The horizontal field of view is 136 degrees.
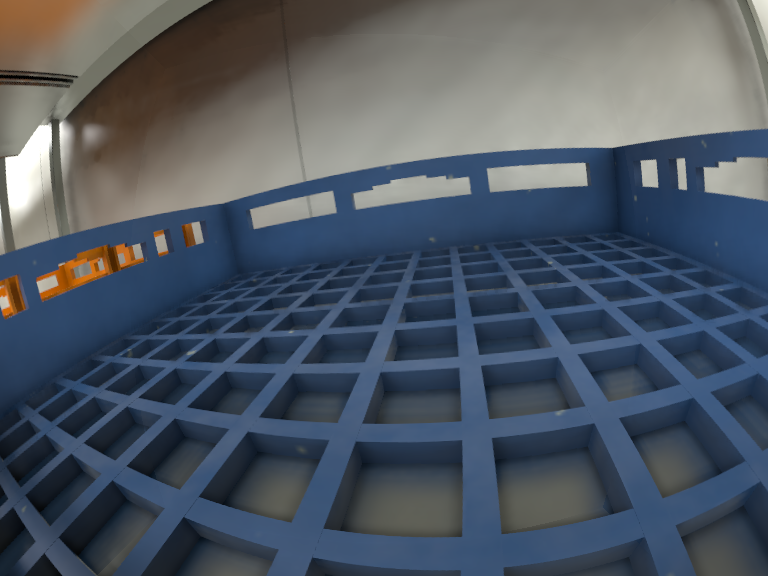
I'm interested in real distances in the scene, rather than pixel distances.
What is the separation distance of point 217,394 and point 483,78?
1.883 feet

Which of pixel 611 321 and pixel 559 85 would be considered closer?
pixel 611 321

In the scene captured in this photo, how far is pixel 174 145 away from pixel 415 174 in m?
0.579

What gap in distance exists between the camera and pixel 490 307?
0.231m

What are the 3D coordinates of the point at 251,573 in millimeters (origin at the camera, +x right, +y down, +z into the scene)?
(-39, 85, 64)

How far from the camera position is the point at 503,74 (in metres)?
0.444

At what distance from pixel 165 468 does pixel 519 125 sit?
0.605 metres

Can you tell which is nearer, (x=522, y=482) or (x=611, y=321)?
(x=522, y=482)

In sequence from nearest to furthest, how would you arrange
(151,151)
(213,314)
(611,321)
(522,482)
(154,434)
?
(522,482), (154,434), (611,321), (213,314), (151,151)

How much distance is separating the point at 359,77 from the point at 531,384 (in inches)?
21.93

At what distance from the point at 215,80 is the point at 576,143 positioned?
0.722 m

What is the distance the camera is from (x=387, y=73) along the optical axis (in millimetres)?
479

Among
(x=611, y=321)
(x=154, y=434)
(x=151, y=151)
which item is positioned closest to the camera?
(x=154, y=434)

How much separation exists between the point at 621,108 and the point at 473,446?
0.639m

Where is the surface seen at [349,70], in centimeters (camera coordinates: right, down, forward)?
(-6.2, -38.8, 48.6)

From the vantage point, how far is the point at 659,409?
8.3cm

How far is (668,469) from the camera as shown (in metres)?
0.067

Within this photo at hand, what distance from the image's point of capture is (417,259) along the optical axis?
38.0 centimetres

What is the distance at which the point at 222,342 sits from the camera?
0.227 metres

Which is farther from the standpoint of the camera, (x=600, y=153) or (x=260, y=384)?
(x=600, y=153)

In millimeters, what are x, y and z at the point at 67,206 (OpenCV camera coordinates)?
(-1100, -283, 715)

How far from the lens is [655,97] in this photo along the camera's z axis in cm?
38.6

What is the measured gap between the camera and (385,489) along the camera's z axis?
9.6cm
